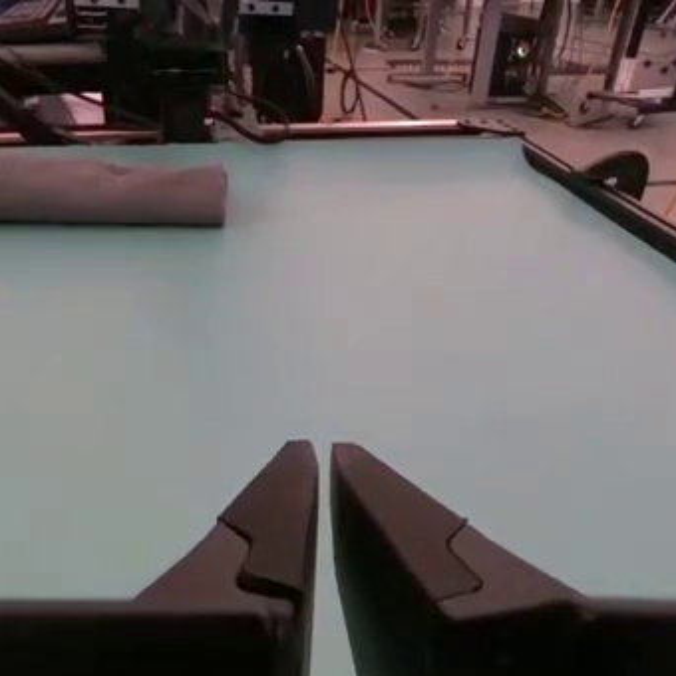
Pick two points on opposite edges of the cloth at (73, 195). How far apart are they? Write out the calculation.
Actual size ≈ 5.5 cm
Edges: (73, 223), (75, 160)
Size in the image = √((75 − 73)² + (223 − 160)²) = 63 px
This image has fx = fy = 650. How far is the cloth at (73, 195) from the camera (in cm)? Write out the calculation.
Depth = focal length × actual size / size in the image = 650 × 5.5 / 63 = 56.7 cm
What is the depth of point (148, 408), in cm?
34.2
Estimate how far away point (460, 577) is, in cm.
6.2
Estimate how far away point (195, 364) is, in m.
0.376
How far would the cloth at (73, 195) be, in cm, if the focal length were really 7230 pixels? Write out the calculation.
Depth = focal length × actual size / size in the image = 7230 × 5.5 / 63 = 631.2 cm
